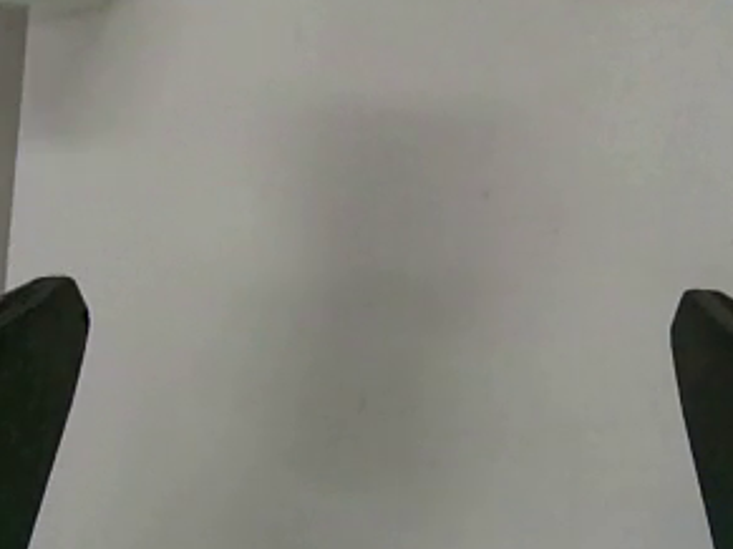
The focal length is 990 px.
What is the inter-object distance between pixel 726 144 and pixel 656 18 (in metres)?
0.057

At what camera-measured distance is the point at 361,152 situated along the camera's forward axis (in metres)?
0.483

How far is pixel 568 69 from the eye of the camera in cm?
38.5

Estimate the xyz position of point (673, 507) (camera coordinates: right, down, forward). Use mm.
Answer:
(109, 82, 348)

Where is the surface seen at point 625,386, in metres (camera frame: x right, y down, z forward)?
(0.096, 0.041, 0.363)

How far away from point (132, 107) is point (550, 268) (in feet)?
1.250

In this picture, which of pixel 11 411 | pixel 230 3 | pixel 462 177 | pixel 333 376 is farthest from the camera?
pixel 230 3

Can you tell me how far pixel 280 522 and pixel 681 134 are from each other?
0.300m

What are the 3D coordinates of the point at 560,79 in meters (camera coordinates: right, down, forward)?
(0.078, -0.078, 0.388)

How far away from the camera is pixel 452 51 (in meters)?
0.436

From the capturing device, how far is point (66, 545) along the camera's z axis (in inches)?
28.62

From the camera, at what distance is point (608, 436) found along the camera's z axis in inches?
14.54

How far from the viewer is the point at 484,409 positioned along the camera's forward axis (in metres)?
0.418

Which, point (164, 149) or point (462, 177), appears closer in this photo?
point (462, 177)

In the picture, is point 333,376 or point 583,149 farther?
point 333,376

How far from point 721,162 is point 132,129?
1.455 ft

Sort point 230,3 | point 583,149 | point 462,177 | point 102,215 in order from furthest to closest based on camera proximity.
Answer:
point 102,215, point 230,3, point 462,177, point 583,149

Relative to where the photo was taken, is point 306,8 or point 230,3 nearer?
point 306,8

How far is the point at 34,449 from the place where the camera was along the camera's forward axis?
5.36 inches

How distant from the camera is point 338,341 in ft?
1.623

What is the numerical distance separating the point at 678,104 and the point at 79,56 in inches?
20.55

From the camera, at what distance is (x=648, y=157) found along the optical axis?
14.04 inches

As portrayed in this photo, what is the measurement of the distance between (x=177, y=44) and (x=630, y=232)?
36.7 cm
